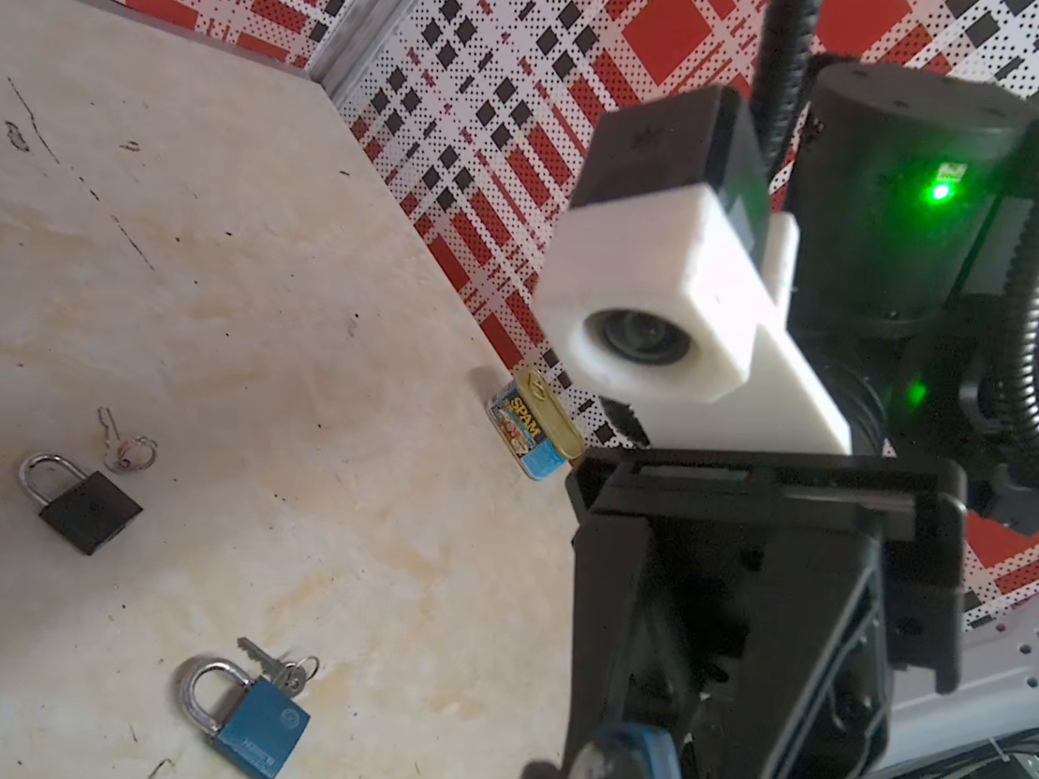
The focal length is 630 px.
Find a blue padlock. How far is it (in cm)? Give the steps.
Position in the image: (259, 735)
Edge pixels: (193, 666), (293, 749)
Apparent size = sqrt((293 - 193)^2 + (749 - 666)^2) = 130 px
True size: about 6.3 cm
Distance = focal length * true size / apparent size = 630 * 6.3 / 130 = 30.5 cm
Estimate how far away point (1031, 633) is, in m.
0.383
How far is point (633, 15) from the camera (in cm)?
66.0
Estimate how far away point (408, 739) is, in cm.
38.9
